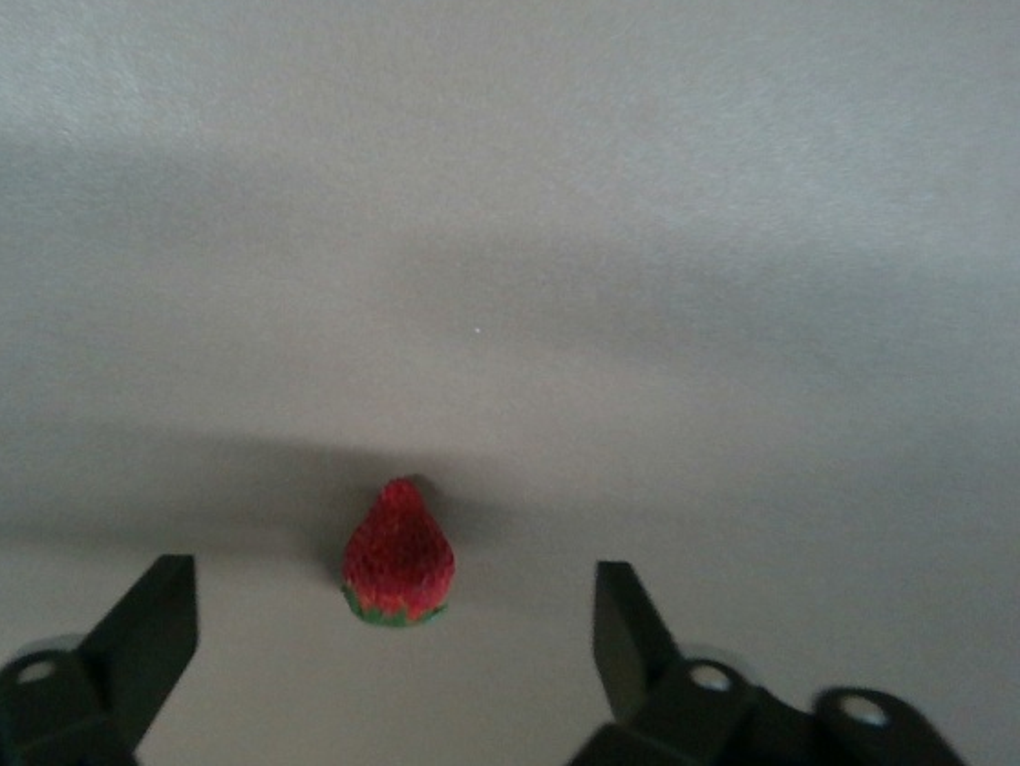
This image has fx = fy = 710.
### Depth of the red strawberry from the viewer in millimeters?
186 mm

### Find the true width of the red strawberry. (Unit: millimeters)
30 mm

